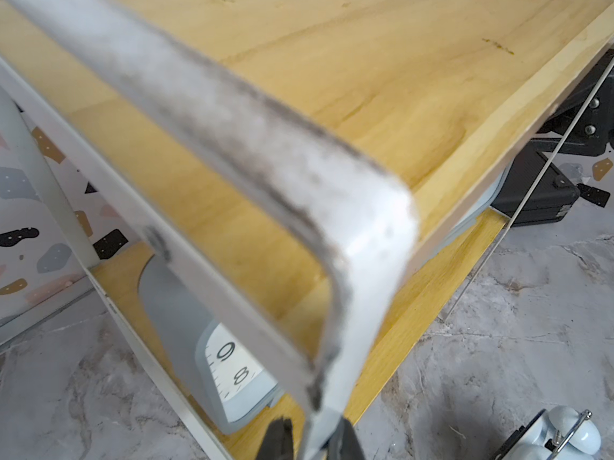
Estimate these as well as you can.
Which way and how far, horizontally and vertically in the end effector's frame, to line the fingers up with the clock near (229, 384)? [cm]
The in-plane displacement from the gripper axis to the clock near (229, 384) amounts to 3.7 cm to the left and 4.2 cm down.
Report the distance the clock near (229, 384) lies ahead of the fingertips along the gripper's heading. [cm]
The clock near (229, 384) is 5.4 cm ahead.
